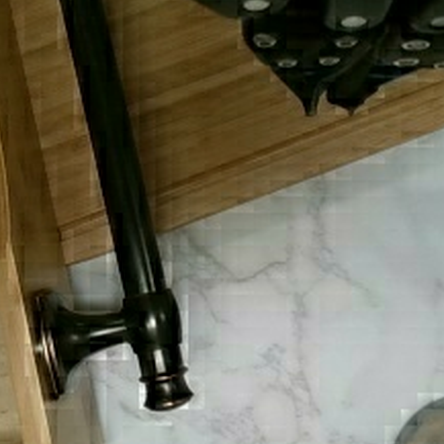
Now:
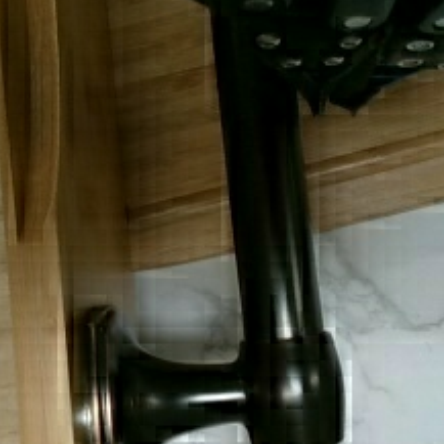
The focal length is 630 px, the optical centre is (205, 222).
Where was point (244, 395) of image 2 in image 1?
[125, 328]
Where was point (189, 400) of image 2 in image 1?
[95, 334]
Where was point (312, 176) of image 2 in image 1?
[168, 196]
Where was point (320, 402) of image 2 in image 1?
[166, 324]
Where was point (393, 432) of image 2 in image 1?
[234, 345]
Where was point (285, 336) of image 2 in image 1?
[144, 293]
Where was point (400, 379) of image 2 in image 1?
[234, 312]
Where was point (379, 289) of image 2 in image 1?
[217, 260]
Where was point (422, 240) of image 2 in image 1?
[240, 227]
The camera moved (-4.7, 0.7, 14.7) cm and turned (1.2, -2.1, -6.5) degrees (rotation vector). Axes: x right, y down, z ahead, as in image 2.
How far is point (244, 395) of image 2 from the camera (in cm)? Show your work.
Same point in image 1: (125, 328)
Lens distortion: small
Without the rotation = (125, 328) rotated by (-1.2, 2.1, 6.5) degrees = (136, 333)
Parallax in x = 136 − 244 = -108 px
Pixels from centre = 136 − 205 = -69 px
Depth = (focal length × move right − pixels from centre × move ahead) ÷ parallax = (630 × (-4.7) − (-69) × 14.7) ÷ (-108) = (-2961 − (-1014.3)) ÷ (-108) = -1946.7 ÷ (-108) = 18.0 cm
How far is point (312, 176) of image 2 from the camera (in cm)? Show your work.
Same point in image 1: (168, 196)
Lens distortion: small
Without the rotation = (168, 196) rotated by (-1.2, 2.1, 6.5) degrees = (194, 207)
Parallax in x = 194 − 312 = -118 px
Pixels from centre = 194 − 205 = -11 px
Depth = (focal length × move right − pixels from centre × move ahead) ÷ parallax = (630 × (-4.7) − (-11) × 14.7) ÷ (-118) = (-2961 − (-161.7)) ÷ (-118) = -2799.3 ÷ (-118) = 23.7 cm
